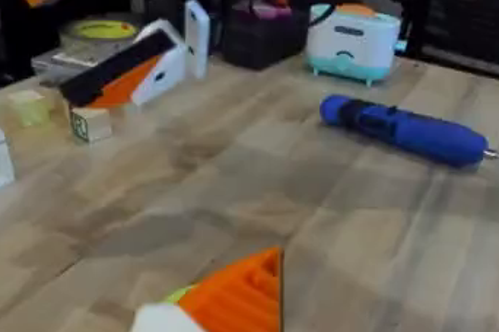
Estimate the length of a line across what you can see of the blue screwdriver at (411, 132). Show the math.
Physical size: about 4.3 cm
Edges: (407, 150), (417, 114)
Size in pixels = sqrt((417 - 407)^2 + (150 - 114)^2) = 37 px
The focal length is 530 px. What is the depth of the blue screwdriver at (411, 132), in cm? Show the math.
Depth = focal length * physical size / size in pixels = 530 * 4.3 / 37 = 61.6 cm
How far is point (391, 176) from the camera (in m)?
0.589
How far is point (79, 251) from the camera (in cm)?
43.8
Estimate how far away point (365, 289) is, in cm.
43.4
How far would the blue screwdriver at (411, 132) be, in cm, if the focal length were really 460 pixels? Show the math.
Depth = focal length * physical size / size in pixels = 460 * 4.3 / 37 = 53.5 cm
